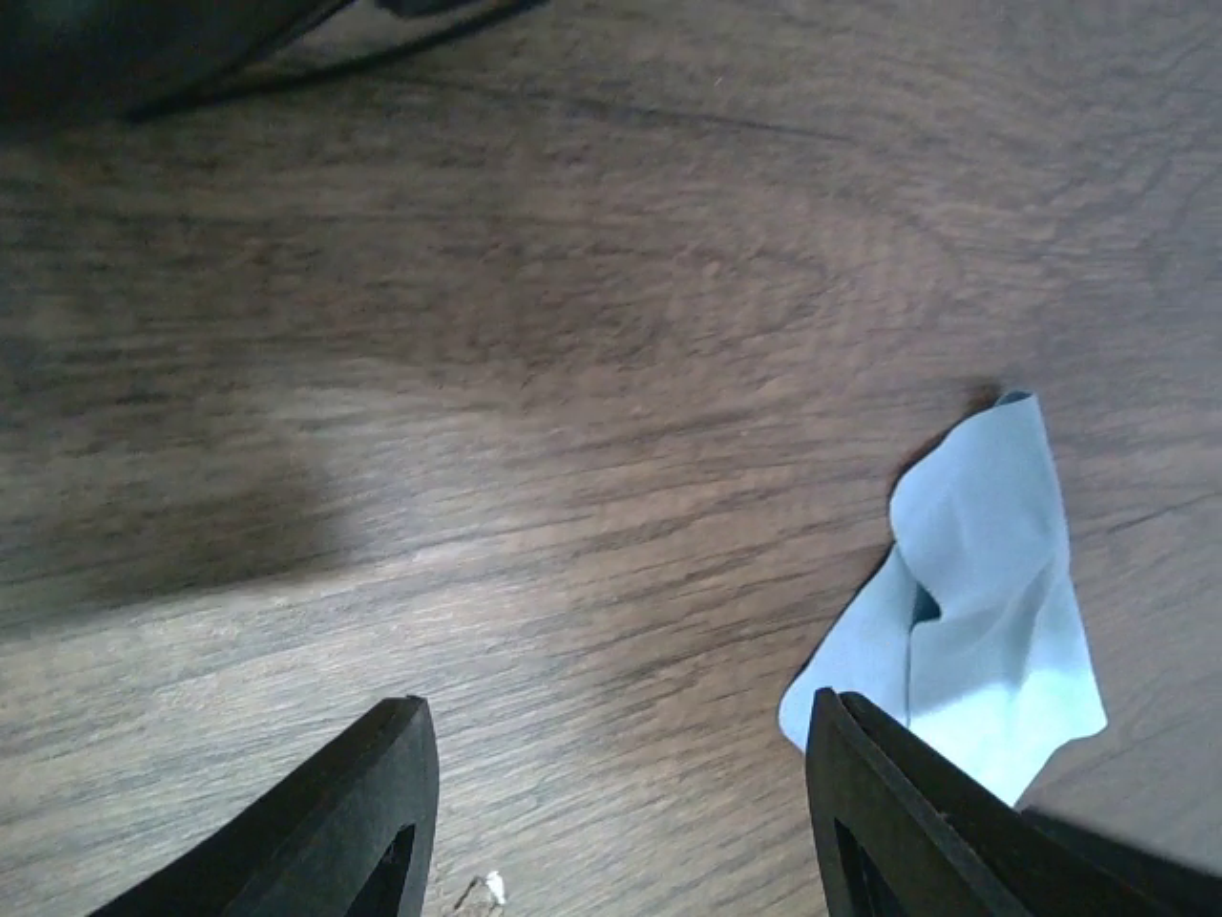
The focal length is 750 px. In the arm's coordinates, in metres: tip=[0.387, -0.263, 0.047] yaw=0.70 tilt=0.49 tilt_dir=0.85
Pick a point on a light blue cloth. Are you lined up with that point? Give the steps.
Light blue cloth: pixel (961, 639)
Going straight down, the gripper lands at: (517, 601)
Error right in the picture: about 0.120 m
Error up in the picture: about -0.046 m
Picture right, in the arm's axes = (cos(yaw), sin(yaw)) = (cos(0.70), sin(0.70)) = (0.765, 0.644)
Picture up, in the arm's axes = (-sin(yaw), cos(yaw)) = (-0.644, 0.765)
Move = error right * picture right + error up * picture up = 0.120 * (0.765, 0.644) + (-0.046) * (-0.644, 0.765) = (0.121, 0.042) m
Goal = tip + move = (0.387, -0.263) + (0.121, 0.042) = (0.508, -0.221) m
Length of the move = sqrt(0.121^2 + 0.042^2) = 0.128 m
Lined up (within 0.02 m)? 0.128 >= 0.02, so no
